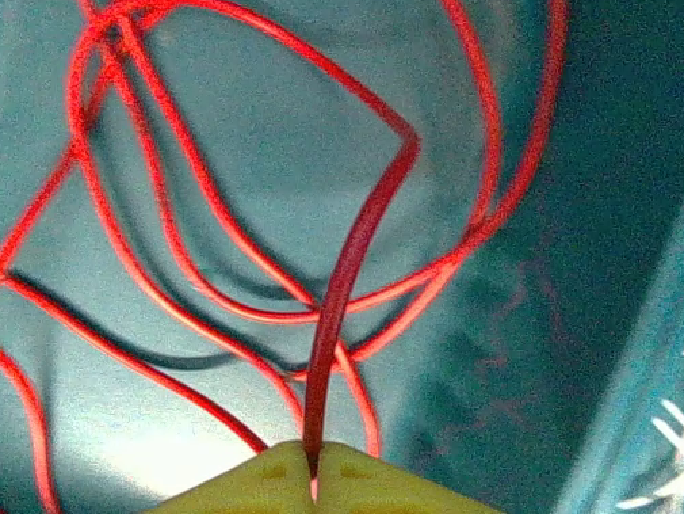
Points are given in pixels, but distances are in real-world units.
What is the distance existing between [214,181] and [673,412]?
0.16 m

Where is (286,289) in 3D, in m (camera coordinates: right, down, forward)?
(-0.016, 0.009, 0.148)

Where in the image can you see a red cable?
(218, 214)

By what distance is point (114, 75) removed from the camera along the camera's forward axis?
134 mm

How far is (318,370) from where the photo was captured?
8.5 cm

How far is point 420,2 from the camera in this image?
0.457 ft

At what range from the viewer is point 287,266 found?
148 mm

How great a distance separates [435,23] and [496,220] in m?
0.05

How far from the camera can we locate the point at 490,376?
0.431 ft

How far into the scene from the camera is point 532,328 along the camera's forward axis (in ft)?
0.40

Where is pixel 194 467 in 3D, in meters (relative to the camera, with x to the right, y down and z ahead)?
(-0.045, 0.064, 0.156)

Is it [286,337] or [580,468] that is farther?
[286,337]

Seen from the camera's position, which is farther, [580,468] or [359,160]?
[359,160]

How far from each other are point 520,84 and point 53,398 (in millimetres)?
155

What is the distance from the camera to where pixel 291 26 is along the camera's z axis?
0.14 m

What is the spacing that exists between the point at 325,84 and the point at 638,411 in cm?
10.3

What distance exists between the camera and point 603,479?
98mm
